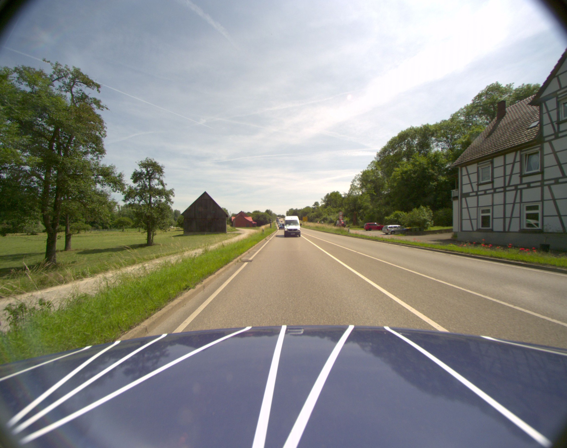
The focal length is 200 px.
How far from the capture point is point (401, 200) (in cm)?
4827

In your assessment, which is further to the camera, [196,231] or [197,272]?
[196,231]

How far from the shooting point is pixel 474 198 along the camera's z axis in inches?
766

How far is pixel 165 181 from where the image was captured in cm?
2734

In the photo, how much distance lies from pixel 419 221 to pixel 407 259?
2472 centimetres

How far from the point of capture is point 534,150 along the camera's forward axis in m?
15.0

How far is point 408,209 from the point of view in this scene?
48754 mm

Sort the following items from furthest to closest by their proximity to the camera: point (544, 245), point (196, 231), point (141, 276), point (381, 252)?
point (196, 231) > point (544, 245) > point (381, 252) > point (141, 276)

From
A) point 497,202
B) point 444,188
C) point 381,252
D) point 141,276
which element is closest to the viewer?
point 141,276

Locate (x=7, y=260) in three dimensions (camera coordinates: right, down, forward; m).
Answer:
(-28.57, 3.53, 20.49)

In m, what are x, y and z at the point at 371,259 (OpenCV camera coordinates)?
(3.99, 1.52, 9.14)

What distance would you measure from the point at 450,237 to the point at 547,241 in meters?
10.8

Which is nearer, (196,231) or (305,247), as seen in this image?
(305,247)

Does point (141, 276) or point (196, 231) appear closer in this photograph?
point (141, 276)

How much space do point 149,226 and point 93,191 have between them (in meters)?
9.85

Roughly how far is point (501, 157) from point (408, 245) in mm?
13630

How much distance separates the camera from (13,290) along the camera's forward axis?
714 cm

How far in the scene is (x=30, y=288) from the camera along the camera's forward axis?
7532 mm

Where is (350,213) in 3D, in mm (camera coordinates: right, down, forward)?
(25230, -4966, 75749)

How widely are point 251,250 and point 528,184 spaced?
21650mm

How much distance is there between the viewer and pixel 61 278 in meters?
8.53

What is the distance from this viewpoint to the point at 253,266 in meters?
8.02

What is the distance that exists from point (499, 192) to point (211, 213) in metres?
49.9
